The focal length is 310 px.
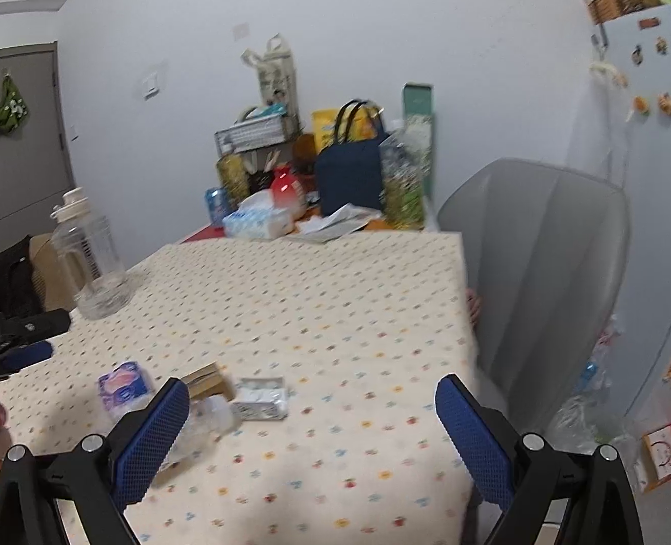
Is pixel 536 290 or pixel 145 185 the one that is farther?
pixel 145 185

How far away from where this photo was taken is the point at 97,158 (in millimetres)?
1242

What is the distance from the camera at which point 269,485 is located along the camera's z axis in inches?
7.21

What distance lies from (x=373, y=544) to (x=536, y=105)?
1.164m

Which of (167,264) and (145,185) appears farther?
(145,185)

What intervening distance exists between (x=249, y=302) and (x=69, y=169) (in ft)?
6.027

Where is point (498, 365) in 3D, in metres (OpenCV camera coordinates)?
(0.364, 0.199, 0.602)

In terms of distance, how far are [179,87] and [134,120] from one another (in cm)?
31.3

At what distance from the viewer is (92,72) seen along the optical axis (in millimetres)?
1020

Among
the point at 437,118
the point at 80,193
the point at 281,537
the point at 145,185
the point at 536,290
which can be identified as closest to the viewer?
the point at 281,537

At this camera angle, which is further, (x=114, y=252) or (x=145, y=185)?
(x=145, y=185)

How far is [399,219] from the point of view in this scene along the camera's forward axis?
25.35 inches

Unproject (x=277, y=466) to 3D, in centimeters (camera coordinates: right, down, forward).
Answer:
(-4.1, 14.5, 19.9)

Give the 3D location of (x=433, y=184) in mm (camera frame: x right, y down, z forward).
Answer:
(329, -297, 986)

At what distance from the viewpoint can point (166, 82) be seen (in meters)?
1.010

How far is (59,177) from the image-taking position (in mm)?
1244

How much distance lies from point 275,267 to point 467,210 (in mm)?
442

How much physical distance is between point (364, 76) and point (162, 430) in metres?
1.074

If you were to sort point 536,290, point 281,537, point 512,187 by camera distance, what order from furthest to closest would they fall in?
point 512,187, point 536,290, point 281,537

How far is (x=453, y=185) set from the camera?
97.2 centimetres

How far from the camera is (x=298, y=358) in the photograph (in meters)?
0.314

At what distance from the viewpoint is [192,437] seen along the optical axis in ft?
0.731

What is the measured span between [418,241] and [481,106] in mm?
640
